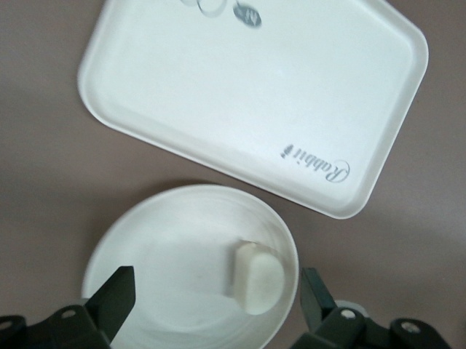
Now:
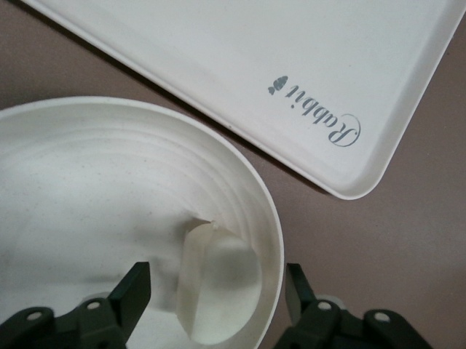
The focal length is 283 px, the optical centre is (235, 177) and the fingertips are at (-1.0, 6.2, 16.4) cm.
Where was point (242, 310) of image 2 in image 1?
[273, 295]
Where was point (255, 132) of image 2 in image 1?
[274, 184]
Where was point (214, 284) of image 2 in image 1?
[255, 280]
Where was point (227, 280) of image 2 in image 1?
[263, 278]
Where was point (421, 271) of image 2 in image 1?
[415, 263]
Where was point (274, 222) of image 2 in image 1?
[290, 240]
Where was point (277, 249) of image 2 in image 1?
[293, 256]
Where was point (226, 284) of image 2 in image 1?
[262, 280]
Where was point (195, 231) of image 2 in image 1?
[242, 249]
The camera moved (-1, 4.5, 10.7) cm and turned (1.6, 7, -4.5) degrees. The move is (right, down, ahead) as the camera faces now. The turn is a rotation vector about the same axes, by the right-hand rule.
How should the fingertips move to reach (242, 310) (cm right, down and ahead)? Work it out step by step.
In image 1: (273, 295)
Lens distortion: small, but the shift is too small to rely on once the turn is undone
Estimated depth ≈ 15.4 cm
Right of the camera = (x − centre x) × depth / focal length = (242 − 235) × 15.4 / 283 = 0.4 cm
Down from the camera = (y − centre y) × depth / focal length = (310 − 177) × 15.4 / 283 = 7.2 cm
Offset = (right, down, depth) − fingertips = (0.4, 7.2, 15.4) − (-1.0, 6.2, 16.4) = (1.4, 1.0, -1.0) cm
Would the fingertips close on that exact spot? maybe
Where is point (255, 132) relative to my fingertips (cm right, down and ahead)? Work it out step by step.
In image 1: (274, 184)
Lens distortion: small
Corrected for the turn = (274, 184) rotated by (-1.6, -7, 4.5) degrees = (238, 193)
Disparity in y = 193 − 132 = 61 px
Pixels from centre = 193 − 177 = 16 px
Depth = (focal length × move down − pixels from centre × move ahead) / disparity = (283 × 4.5 − 16 × 10.7) / 61 = (1273.5 − 171.2) / 61 = 1102.3 / 61 = 18.1 cm
Right of the camera = (x − centre x) × depth / focal length = (255 − 235) × 18.1 / 283 = 1.3 cm
Down from the camera = (y − centre y) × depth / focal length = (132 − 177) × 18.1 / 283 = -2.9 cm
Offset = (right, down, depth) − fingertips = (1.3, -2.9, 18.1) − (-1.0, 6.2, 16.4) = (2.3, -9.1, 1.7) cm
Would the fingertips close on that exact spot? no
